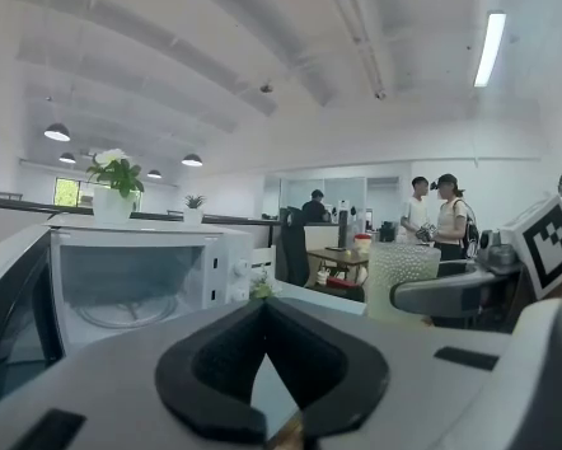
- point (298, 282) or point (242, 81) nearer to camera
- Point (298, 282)
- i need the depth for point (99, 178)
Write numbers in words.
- Twenty-six centimetres
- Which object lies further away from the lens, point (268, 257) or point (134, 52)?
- Point (134, 52)
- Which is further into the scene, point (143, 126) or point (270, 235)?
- Point (143, 126)
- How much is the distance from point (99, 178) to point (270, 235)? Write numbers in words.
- One hundred thirty centimetres
